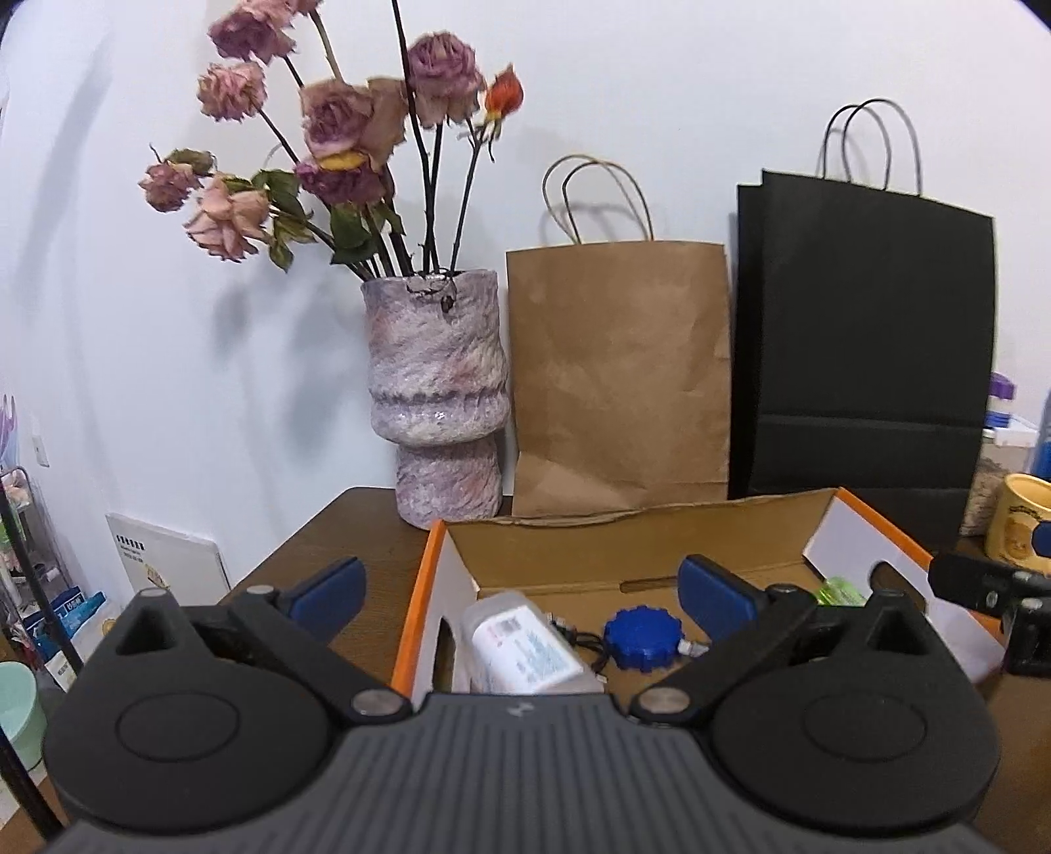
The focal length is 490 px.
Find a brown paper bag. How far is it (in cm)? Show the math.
Location: (618, 330)
Opposite edges: (510, 336), (728, 331)
Span in pixels = √((728 − 510)² + (336 − 331)²) = 218 px
Real span ≈ 20.3 cm
Depth = focal length × real span / span in pixels = 490 × 20.3 / 218 = 45.6 cm
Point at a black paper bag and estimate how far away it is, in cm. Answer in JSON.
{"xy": [866, 309], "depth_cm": 32.0}
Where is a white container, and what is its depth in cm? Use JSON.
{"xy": [516, 650], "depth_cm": 22.1}
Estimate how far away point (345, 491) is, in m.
0.567
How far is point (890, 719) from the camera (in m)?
0.044
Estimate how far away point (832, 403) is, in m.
0.349
